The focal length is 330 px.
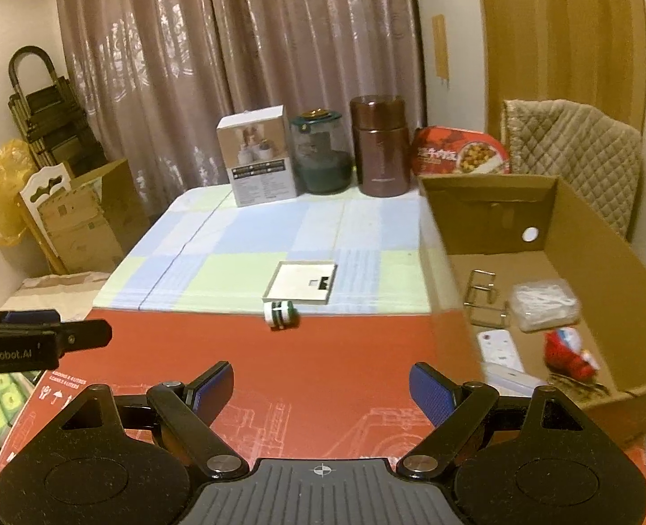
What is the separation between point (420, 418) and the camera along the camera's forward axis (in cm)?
28.2

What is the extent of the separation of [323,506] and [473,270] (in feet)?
1.45

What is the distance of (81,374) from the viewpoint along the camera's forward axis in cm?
37.2

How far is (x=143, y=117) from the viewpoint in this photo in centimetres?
147.6

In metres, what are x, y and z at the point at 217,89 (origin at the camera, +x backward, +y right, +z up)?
(-1.382, -0.492, 0.825)

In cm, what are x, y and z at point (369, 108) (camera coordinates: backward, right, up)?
(-56.0, 8.3, 27.8)

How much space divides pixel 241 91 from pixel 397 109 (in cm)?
102.4

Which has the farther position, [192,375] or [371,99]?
[371,99]

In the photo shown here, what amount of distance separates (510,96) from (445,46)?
0.38 metres

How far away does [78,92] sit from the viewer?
4.606 ft

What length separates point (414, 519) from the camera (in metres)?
0.04

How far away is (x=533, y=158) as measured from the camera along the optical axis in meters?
0.60

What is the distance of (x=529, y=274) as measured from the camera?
411 millimetres

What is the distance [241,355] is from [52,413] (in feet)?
0.98

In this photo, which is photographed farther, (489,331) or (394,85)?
(394,85)

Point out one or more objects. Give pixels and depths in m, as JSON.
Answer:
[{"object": "flat white card", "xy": [303, 282], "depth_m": 0.470}, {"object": "worktop", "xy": [323, 371], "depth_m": 0.345}]

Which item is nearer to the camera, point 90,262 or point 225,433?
point 225,433

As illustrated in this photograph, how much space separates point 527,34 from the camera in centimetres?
49.2
